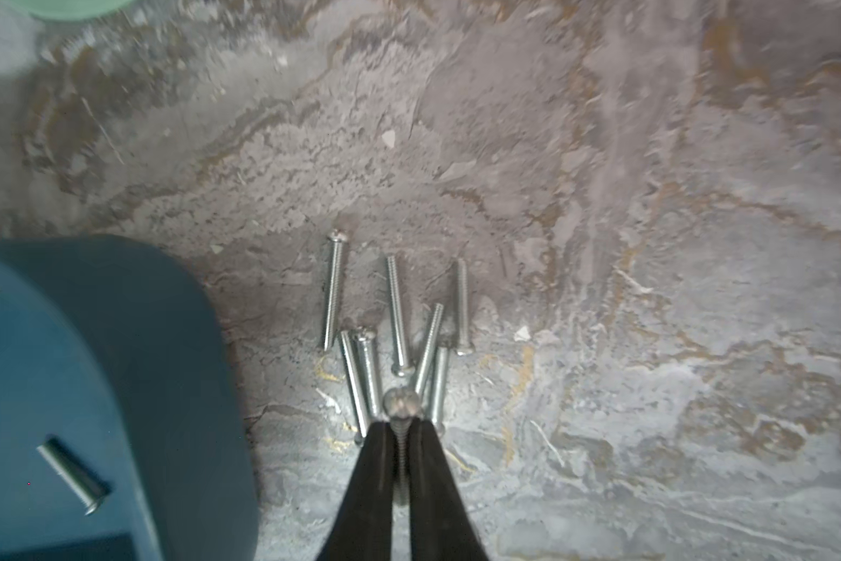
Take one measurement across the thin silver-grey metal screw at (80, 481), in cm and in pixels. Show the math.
Actual size ≈ 3.2 cm
Endpoints: (49, 439), (99, 506)
Size in pixels = √((99 - 49)² + (506 - 439)²) = 84 px
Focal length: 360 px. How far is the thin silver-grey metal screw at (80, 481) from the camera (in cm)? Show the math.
Depth = focal length · actual size / size in pixels = 360 · 3.2 / 84 = 13.7 cm
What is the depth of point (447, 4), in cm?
12.8
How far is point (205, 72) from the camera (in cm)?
13.2
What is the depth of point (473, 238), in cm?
13.7
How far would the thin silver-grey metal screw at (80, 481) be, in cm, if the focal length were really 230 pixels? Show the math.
Depth = focal length · actual size / size in pixels = 230 · 3.2 / 84 = 8.8 cm
